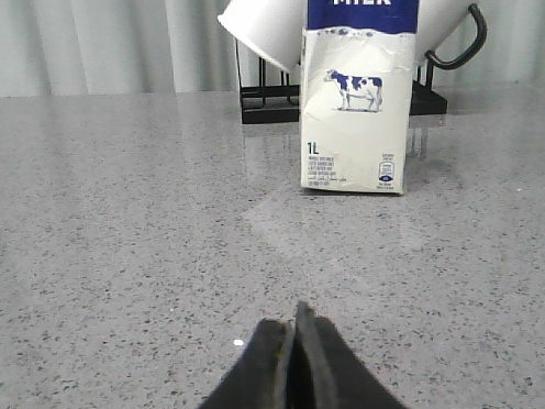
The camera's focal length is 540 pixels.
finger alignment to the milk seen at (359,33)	right 4.8 cm, up 6.9 cm
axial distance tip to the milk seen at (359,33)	26.7 cm
